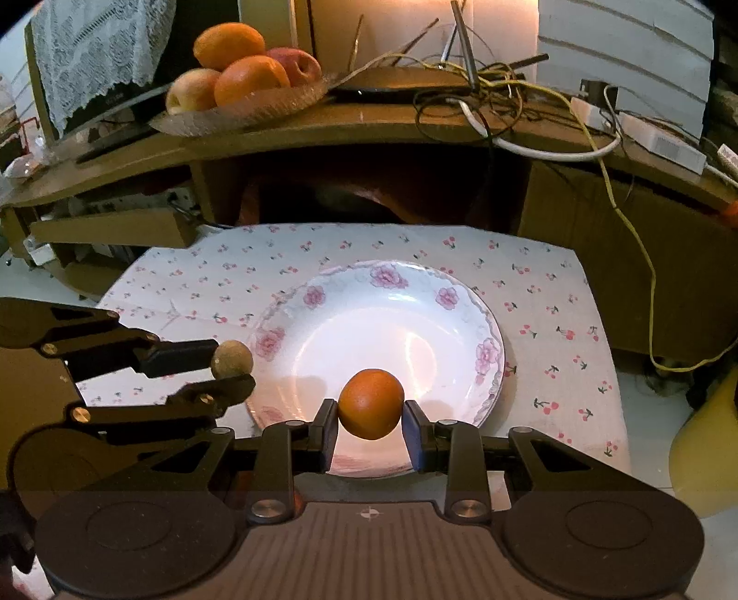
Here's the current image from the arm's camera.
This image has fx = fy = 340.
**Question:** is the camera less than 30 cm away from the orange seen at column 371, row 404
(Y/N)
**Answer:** Y

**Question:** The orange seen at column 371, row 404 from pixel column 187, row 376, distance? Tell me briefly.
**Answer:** Best guess: 20.7 cm.

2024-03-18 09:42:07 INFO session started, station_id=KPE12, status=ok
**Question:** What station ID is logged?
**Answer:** KPE12

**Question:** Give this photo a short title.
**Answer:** Robot grippers at a table

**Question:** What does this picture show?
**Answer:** A black gripper holds a small orange fruit over a floral plate on a patterned tablecloth, with another gripper holding a small round object at the left and a bowl of fruit on a wooden shelf behind.

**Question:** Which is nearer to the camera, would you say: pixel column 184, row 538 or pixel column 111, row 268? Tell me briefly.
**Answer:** Pixel column 184, row 538, it seems.

